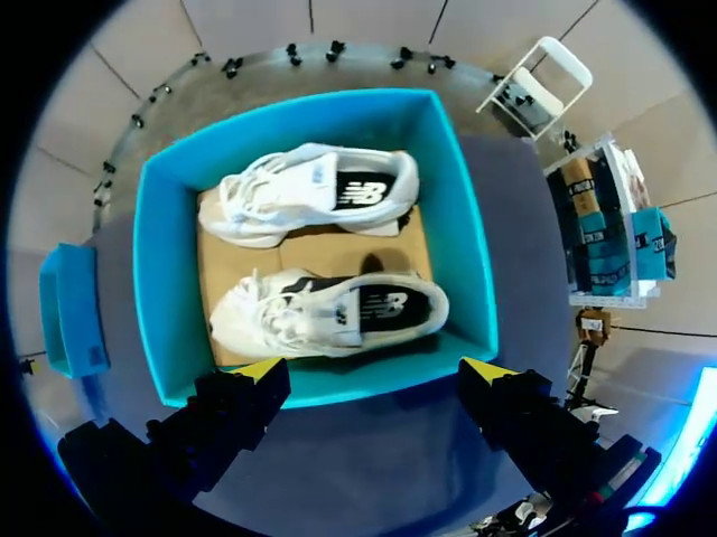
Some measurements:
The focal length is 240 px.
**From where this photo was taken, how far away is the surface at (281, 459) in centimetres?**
29.8

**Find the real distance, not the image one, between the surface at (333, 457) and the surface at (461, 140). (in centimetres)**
60.2

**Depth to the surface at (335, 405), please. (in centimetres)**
31.5

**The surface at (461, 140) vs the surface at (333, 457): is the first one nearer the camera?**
no

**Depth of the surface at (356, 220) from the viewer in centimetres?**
24.1

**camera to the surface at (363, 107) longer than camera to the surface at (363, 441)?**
no

